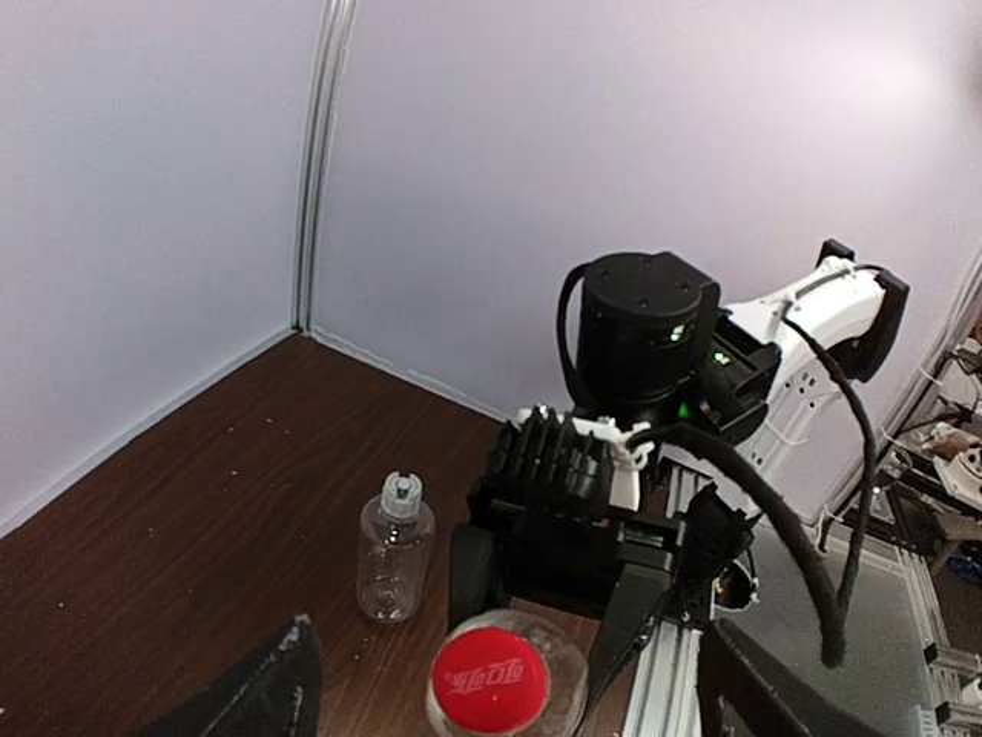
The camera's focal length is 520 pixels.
If the camera may only move in a straight line, which of the red cap at (491, 682) or the pale cap at (402, 492) is the longer trip to bump?
the pale cap
Gripper shoves the pale cap at (402, 492) sideways, camera view: which way does it go, left or right?
left
